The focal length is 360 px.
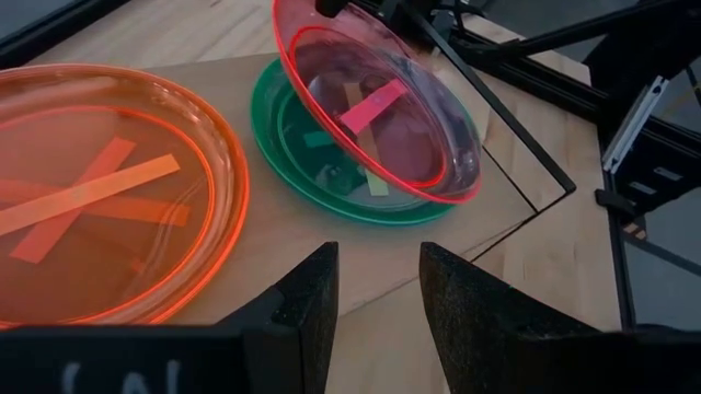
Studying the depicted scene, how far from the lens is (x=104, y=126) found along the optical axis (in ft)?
0.638

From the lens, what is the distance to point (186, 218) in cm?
18.0

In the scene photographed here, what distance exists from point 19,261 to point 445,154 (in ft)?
0.773

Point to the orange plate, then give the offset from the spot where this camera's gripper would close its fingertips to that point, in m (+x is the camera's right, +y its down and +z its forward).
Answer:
(104, 197), offset (-0.133, -0.021, 0.065)

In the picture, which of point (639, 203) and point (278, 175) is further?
point (639, 203)

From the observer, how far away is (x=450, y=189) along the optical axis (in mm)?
223

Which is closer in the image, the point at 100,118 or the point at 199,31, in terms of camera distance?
the point at 100,118

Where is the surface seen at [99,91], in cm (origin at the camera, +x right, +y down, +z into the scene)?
(-14.4, -6.2, 19.9)

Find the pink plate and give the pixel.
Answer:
[378, 104]

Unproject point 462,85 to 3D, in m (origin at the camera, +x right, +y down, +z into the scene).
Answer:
(0.180, -0.189, 0.580)

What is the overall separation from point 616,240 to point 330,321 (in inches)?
21.22

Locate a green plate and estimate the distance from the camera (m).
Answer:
(330,164), 0.223 m

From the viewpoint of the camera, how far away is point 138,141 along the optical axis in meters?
0.195

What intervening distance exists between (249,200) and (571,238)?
1.429ft

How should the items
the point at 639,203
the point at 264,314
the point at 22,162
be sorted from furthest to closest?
the point at 639,203 > the point at 22,162 > the point at 264,314

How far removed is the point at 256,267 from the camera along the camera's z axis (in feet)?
0.586

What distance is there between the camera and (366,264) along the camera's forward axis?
19.6 cm

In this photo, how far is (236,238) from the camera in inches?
6.62

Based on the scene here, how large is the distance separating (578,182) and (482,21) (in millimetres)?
401

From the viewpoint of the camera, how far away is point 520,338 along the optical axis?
0.056 m
